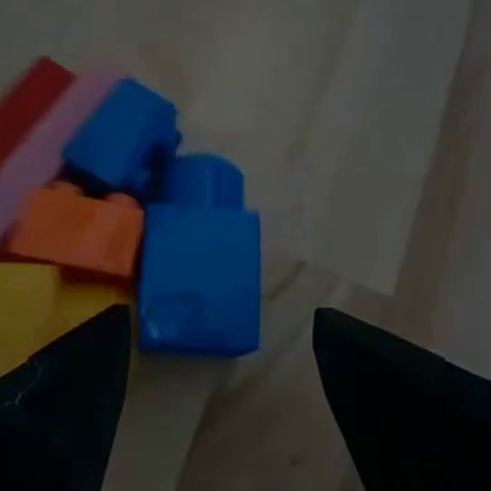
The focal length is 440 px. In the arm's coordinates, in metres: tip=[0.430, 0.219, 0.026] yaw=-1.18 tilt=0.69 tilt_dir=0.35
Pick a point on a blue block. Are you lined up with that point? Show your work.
Blue block: at (199, 277)
Spot straight below the gripper: (227, 322)
Error right in the picture ≈ -0.008 m
Error up in the picture ≈ 0.011 m
Picture right, in the arm's axes = (cos(yaw), sin(yaw)) = (cos(-1.18), sin(-1.18)) = (0.381, -0.925)
Picture up, in the arm's axes = (-sin(yaw), cos(yaw)) = (0.925, 0.381)
Move = error right × picture right + error up × picture up = -0.008 × (0.381, -0.925) + 0.011 × (0.925, 0.381) = (0.007, 0.012) m
Goal = tip + move = (0.430, 0.219) + (0.007, 0.012) = (0.437, 0.231) m
Distance to move = √(0.007² + 0.012²) = 0.014 m
Lined up (within 0.02 m)? 0.014 < 0.02, so yes
